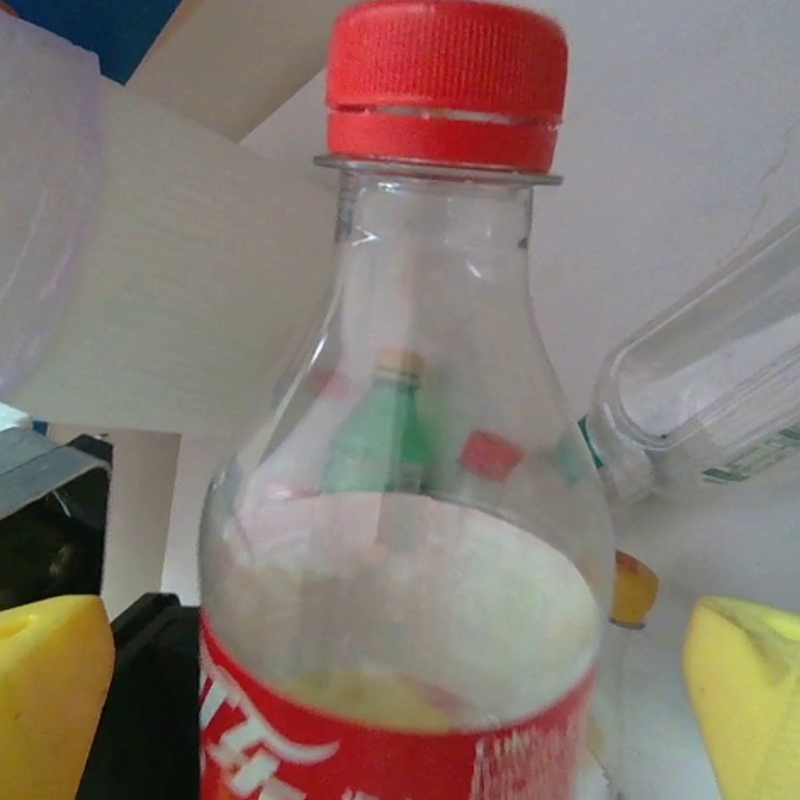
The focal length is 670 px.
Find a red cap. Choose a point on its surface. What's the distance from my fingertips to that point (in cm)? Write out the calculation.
Where the fingertips would meet: pixel (398, 631), depth ≈ 9.4 cm
Red cap: pixel (444, 78), depth ≈ 7.9 cm
Ahead = object depth − fingertip depth = 7.9 − 9.4 = -1.5 cm
Right of the fingertips ≈ 0.5 cm
Down from the fingertips ≈ -7.1 cm
Straight-line distance = √(ahead² + right² + down²) = √((-1.5)² + 0.5² + (-7.1)²) = 7.3 cm
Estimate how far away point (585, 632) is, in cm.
9.1
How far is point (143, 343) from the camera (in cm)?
40.4
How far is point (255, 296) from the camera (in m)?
0.43
